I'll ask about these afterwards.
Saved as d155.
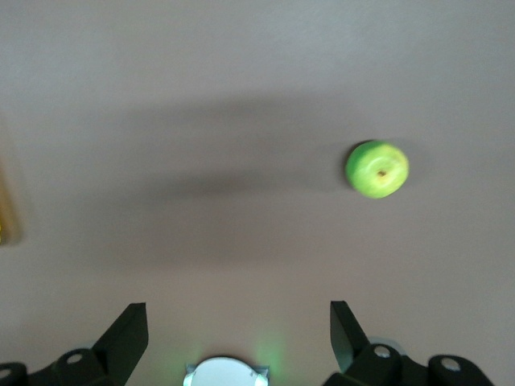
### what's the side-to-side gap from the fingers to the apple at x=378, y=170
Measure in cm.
17.5 cm right

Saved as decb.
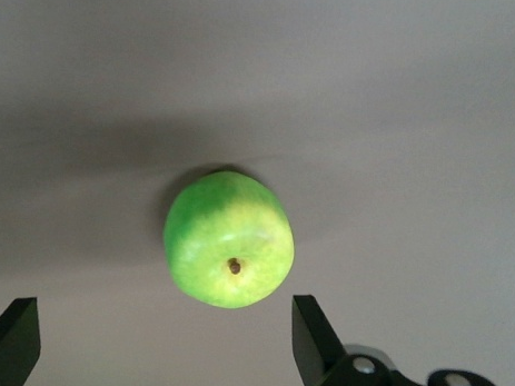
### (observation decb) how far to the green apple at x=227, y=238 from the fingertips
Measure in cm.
8.7 cm

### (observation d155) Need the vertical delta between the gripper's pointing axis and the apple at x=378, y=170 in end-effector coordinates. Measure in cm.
6.2 cm up

